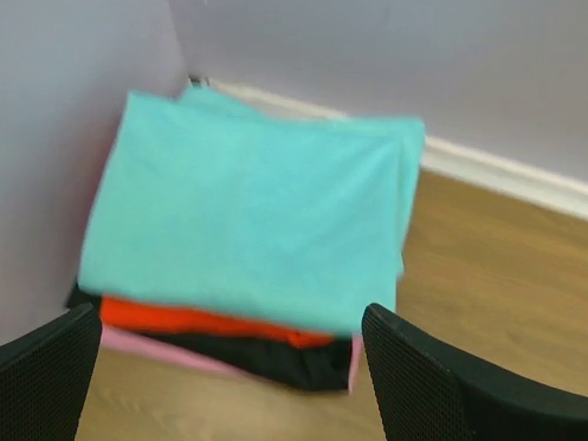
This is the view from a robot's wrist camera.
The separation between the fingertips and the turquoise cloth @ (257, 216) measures 208 mm.
